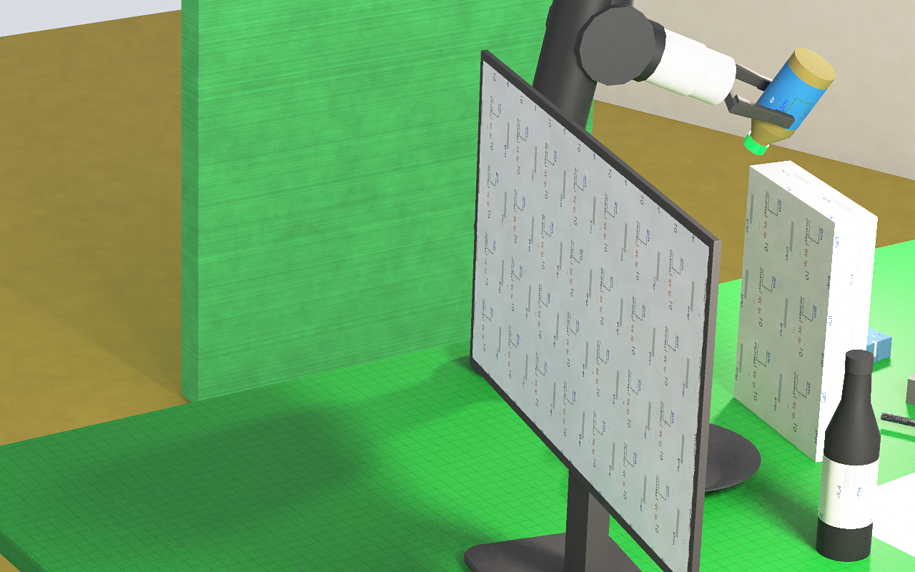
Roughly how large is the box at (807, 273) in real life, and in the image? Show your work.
Real span ≈ 31.6 cm
Edge pixels: (795, 445), (814, 176)
Span in the image = sqrt((814 - 795)^2 + (445 - 176)^2) = 270 px
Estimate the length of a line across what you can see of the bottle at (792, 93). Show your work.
Real span ≈ 14.6 cm
Edge pixels: (750, 150), (820, 57)
Span in the image = sqrt((820 - 750)^2 + (150 - 57)^2) = 116 px
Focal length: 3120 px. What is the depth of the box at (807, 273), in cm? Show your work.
Distance from the camera = focal length * real span / span in the image = 3120 * 31.6 / 270 = 365.2 cm
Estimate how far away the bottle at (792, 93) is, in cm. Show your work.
Distance from the camera = focal length * real span / span in the image = 3120 * 14.6 / 116 = 392.7 cm
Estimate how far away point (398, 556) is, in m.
3.35
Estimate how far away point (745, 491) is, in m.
3.53
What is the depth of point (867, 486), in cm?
334.6
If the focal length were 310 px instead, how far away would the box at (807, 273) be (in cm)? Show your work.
Distance from the camera = focal length * real span / span in the image = 310 * 31.6 / 270 = 36.3 cm
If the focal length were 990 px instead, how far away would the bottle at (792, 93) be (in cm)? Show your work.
Distance from the camera = focal length * real span / span in the image = 990 * 14.6 / 116 = 124.6 cm
